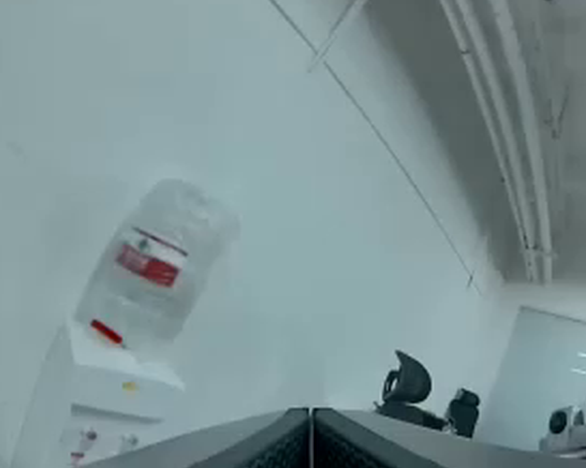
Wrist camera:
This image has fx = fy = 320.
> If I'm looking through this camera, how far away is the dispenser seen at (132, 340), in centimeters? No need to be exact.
About 75 cm
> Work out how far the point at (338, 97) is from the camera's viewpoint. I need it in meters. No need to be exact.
About 1.44 m
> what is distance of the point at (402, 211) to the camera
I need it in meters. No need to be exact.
About 1.87 m
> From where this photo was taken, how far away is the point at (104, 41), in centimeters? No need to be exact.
About 81 cm
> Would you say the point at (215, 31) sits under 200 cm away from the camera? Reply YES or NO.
YES
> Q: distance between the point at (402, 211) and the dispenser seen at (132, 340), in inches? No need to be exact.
About 63 in
